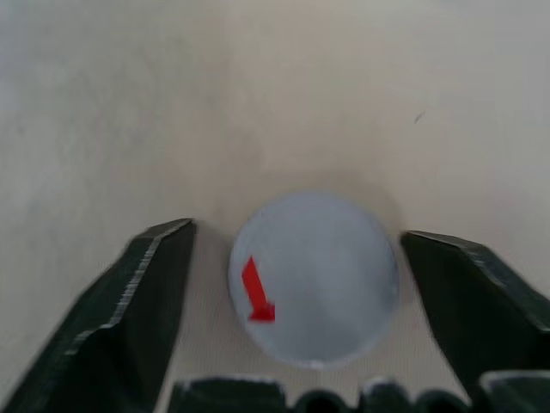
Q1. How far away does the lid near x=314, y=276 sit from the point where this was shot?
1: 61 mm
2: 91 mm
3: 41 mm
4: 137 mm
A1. 2

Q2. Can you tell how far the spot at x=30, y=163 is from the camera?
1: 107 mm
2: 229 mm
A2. 1

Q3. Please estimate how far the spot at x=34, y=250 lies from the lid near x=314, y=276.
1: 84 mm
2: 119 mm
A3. 1

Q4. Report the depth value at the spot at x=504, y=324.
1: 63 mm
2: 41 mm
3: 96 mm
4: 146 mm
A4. 1

